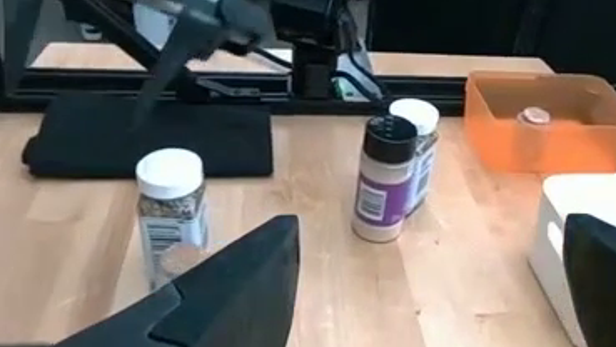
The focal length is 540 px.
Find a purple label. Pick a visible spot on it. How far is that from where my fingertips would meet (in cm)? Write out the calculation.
Where the fingertips would meet: pixel (431, 234), depth ≈ 10.9 cm
Purple label: pixel (379, 197), depth ≈ 46.9 cm
Ahead = object depth − fingertip depth = 46.9 − 10.9 = 36.0 cm
Right of the fingertips ≈ -1.0 cm
Down from the fingertips ≈ 2.9 cm
Distance = √(ahead² + right² + down²) = √(36.0² + (-1.0)² + 2.9²) = 36.1 cm
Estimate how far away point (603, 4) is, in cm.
131.8
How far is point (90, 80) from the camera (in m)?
0.643
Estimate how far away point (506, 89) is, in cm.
67.7
